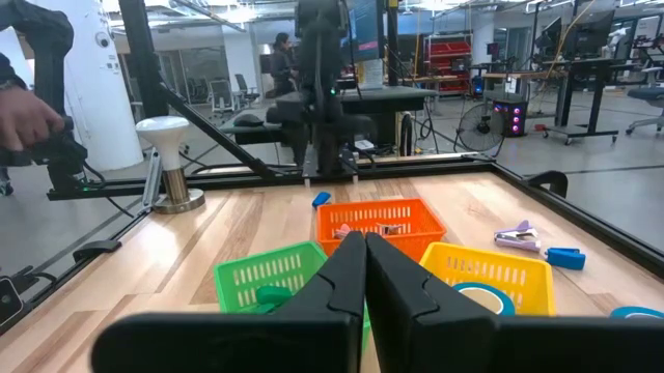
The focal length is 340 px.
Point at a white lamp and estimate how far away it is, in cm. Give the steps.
Location: (160, 130)
Endpoints: (160, 118), (180, 212)
Apparent span = √((180 - 160)² + (212 - 118)²) = 96 px
Actual span ≈ 18.0 cm
Depth = focal length · actual span / apparent span = 340 · 18.0 / 96 = 63.8 cm
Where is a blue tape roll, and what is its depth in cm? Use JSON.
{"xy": [478, 285], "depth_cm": 33.7}
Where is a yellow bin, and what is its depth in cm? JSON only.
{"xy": [520, 275], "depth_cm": 32.8}
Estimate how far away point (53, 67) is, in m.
0.649
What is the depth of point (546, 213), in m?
0.541
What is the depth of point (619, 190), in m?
2.292
